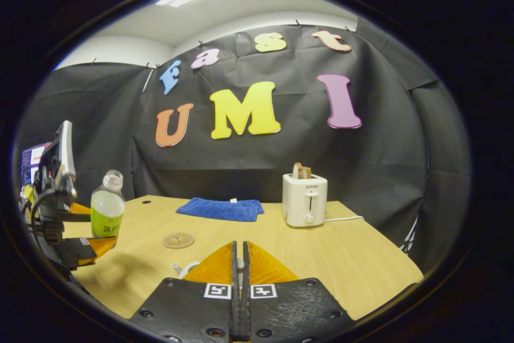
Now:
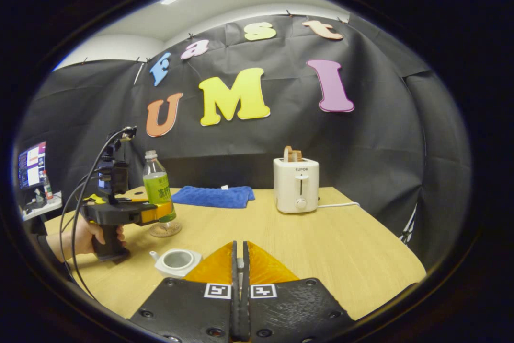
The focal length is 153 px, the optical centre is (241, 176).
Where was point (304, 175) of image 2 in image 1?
[314, 192]
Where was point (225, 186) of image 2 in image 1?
[234, 199]
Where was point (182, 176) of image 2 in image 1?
[191, 187]
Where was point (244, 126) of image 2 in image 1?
[254, 141]
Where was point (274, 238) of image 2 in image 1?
[285, 251]
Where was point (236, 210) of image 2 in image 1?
[246, 223]
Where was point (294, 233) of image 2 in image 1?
[304, 246]
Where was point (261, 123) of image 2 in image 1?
[271, 138]
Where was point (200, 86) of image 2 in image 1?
[211, 97]
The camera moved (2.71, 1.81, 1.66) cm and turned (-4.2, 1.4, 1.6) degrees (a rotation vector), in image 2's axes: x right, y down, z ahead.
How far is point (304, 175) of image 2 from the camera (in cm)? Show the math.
In image 1: (314, 192)
Lens distortion: too large to triangulate
Estimated depth: about 37.7 cm
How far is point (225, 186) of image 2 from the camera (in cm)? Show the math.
In image 1: (234, 199)
Lens distortion: small
With the camera's turn undone = (234, 199) rotated by (4.2, -1.4, -1.6) degrees = (231, 188)
Shift in x = 231 - 225 = 6 px, too small to triangulate
Estimated depth: about 70.4 cm
